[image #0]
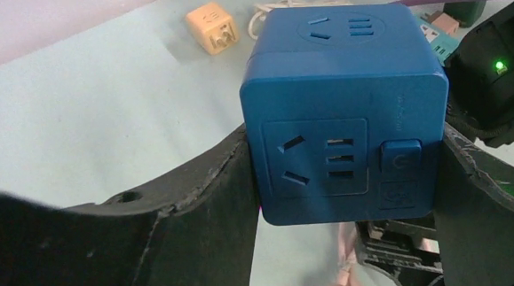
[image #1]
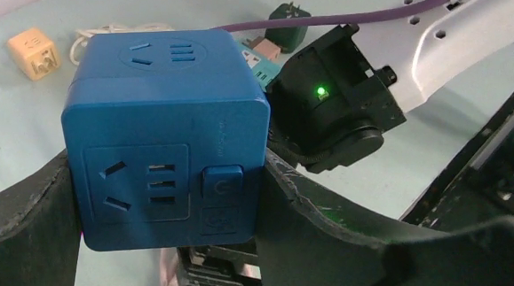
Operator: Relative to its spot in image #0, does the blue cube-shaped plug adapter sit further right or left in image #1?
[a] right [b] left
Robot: [b] left
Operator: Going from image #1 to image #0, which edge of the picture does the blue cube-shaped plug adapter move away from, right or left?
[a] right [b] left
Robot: [b] left
